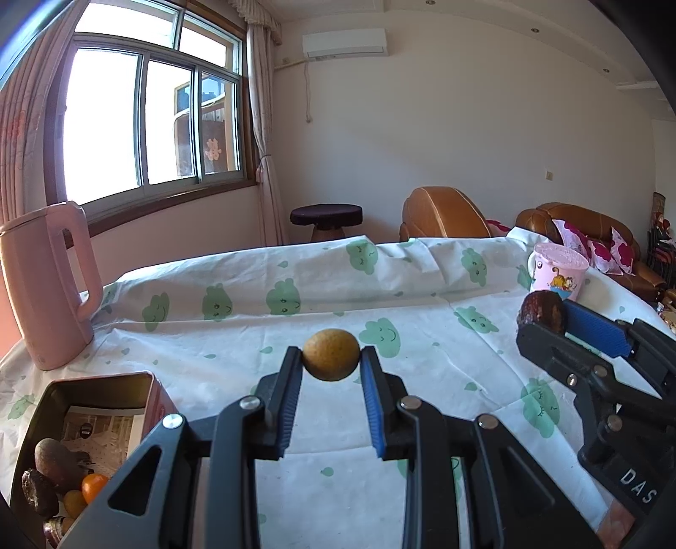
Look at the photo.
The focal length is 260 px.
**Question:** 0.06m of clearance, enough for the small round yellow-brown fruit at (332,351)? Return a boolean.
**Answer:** true

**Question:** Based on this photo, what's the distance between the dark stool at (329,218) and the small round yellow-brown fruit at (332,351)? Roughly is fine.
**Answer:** ~1.89m

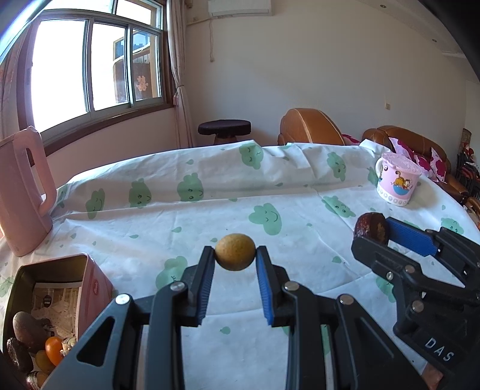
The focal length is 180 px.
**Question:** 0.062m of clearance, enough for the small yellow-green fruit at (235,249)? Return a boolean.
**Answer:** true

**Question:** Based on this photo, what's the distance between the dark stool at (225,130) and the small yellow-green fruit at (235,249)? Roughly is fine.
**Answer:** ~1.89m

